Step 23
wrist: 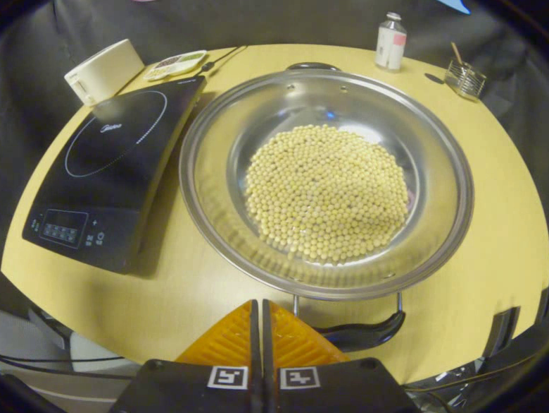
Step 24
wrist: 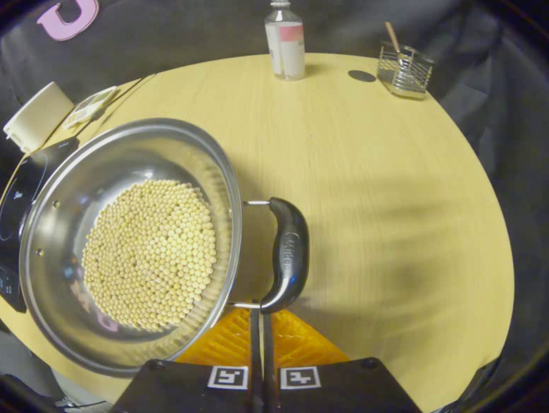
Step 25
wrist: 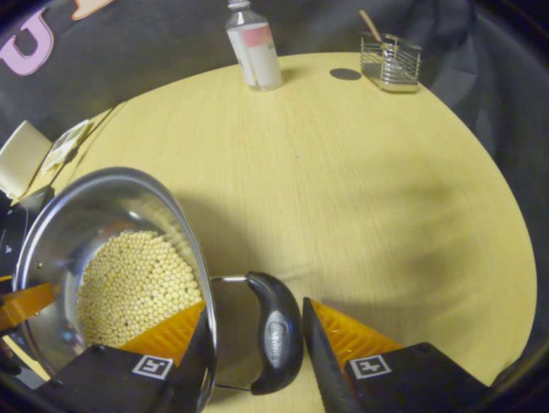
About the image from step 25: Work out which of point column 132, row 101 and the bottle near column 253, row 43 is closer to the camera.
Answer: The bottle near column 253, row 43.
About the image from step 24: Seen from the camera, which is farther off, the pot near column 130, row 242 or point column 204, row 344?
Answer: The pot near column 130, row 242.
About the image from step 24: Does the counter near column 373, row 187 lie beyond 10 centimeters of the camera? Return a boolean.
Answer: True
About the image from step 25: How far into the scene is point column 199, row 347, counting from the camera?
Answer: 8.5 centimeters.
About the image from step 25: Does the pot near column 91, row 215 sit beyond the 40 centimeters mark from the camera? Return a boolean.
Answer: False
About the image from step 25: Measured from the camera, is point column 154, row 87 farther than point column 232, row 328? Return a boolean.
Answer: True
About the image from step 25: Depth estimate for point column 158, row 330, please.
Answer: 9.0 centimeters.
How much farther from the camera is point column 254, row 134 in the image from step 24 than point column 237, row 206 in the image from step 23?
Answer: 6.4 centimeters.
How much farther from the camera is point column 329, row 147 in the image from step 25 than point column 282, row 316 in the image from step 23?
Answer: 12.3 centimeters.
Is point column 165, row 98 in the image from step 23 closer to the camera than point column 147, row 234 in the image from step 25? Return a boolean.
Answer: False
